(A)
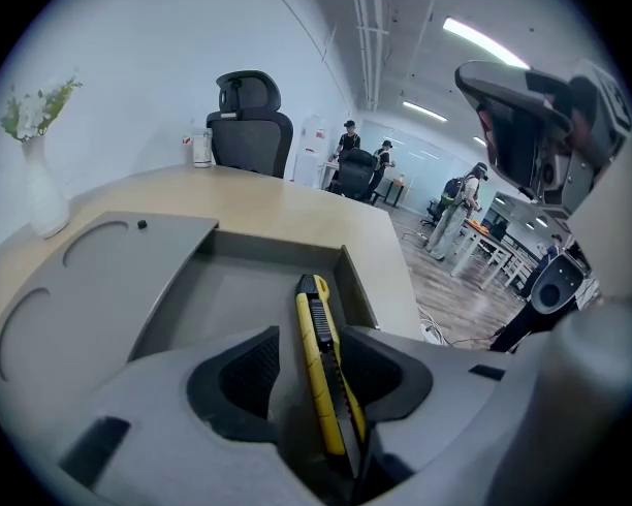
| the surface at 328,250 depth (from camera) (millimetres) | 172 |
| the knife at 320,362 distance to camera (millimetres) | 92 |
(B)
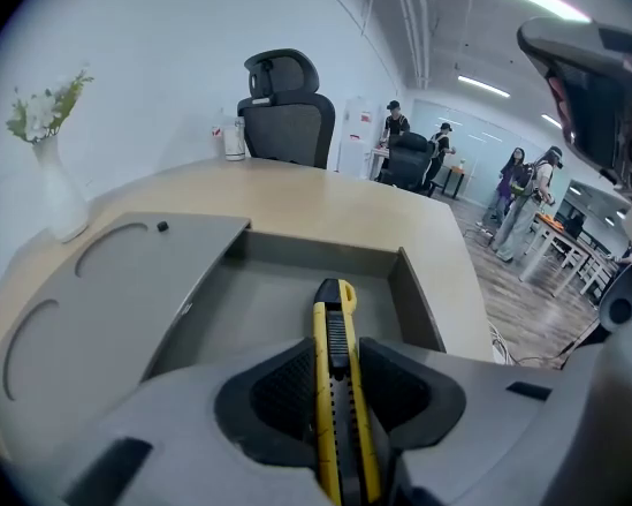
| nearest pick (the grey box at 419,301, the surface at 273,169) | grey box at 419,301 |
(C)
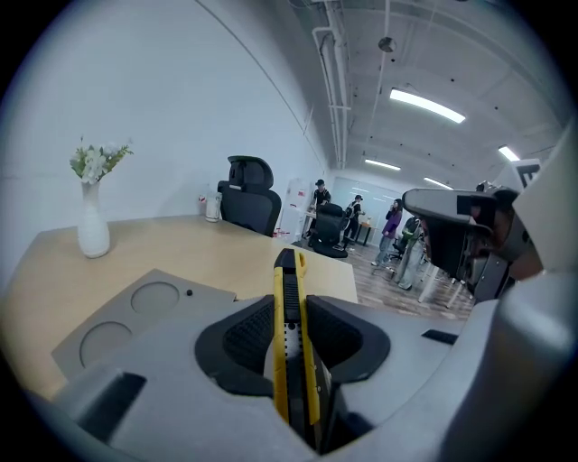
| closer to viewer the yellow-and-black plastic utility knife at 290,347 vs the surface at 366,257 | yellow-and-black plastic utility knife at 290,347 |
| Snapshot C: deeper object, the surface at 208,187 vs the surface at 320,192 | surface at 320,192 |
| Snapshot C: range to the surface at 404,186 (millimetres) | 3863 |
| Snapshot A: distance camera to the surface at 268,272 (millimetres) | 162 |
